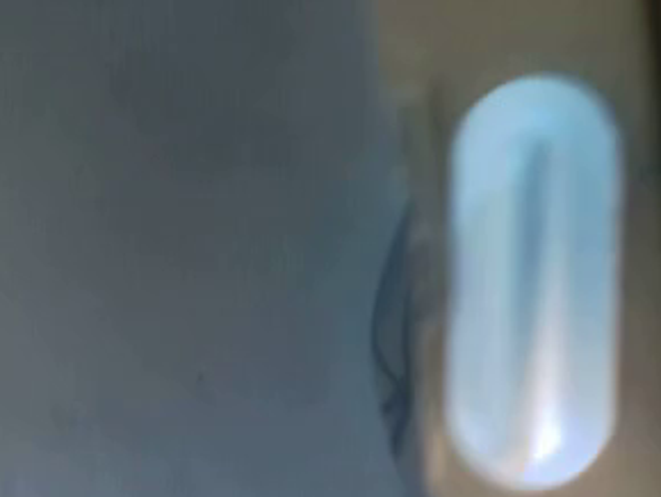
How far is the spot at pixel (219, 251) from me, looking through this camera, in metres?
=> Looks like 0.165 metres.
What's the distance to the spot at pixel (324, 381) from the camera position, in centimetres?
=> The spot at pixel (324, 381) sits about 16.5 centimetres away.
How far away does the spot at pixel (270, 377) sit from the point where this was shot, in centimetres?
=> 16.6 centimetres, roughly.
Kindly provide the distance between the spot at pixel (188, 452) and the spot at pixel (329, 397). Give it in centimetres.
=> That's roughly 1.9 centimetres.
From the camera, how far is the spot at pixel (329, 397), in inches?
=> Roughly 6.5 inches.
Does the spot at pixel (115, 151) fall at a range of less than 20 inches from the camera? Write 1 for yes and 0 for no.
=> 1
